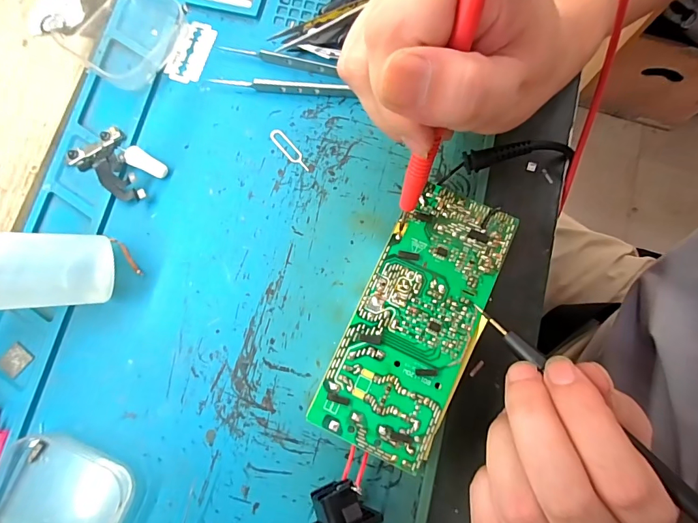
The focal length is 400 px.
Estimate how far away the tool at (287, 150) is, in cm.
23.5
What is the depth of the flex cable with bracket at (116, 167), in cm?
22.9
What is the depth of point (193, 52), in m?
0.25
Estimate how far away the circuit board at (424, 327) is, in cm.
20.5
